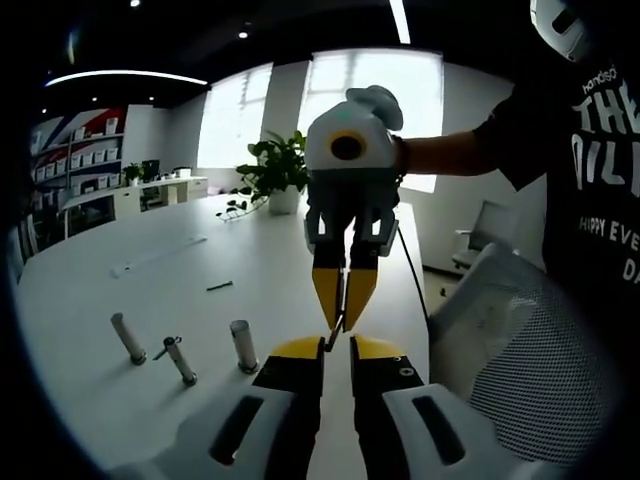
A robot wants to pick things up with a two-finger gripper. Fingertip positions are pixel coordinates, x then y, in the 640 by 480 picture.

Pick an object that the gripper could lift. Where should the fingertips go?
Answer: [[226, 346], [262, 348]]

